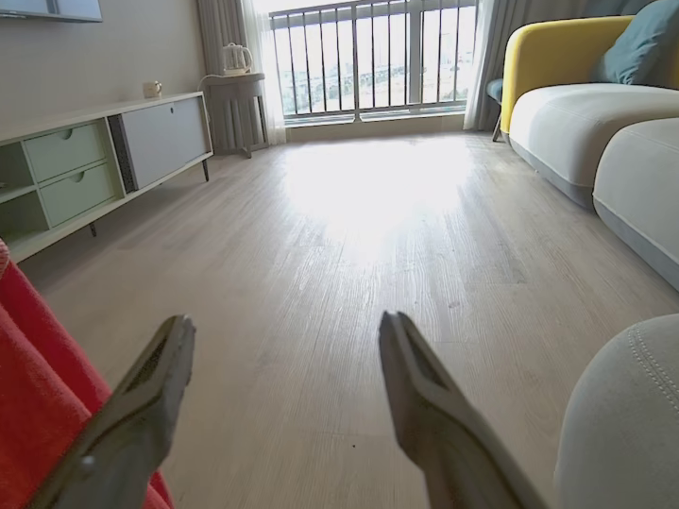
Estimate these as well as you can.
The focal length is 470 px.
> How far back from the lens is the surface at (669, 230)?
1) 115.7 centimetres
2) 74.1 centimetres
1
> So how far is the surface at (530, 312) from the surface at (313, 409)?
1) 30.7 centimetres
2) 59.7 centimetres
2
> What is the depth value of the surface at (675, 426)?
1) 132.6 centimetres
2) 71.0 centimetres
3) 38.0 centimetres
3
> Check if the surface at (530, 312) is closer to camera than the surface at (672, 376).
1) No
2) Yes
1
> Estimate how far from the lens the surface at (313, 409) is.
1) 29.5 centimetres
2) 61.7 centimetres
3) 42.6 centimetres
4) 89.2 centimetres
4
> So is the surface at (413, 143) further from the camera than 600 centimetres, would you say?
1) No
2) Yes
1
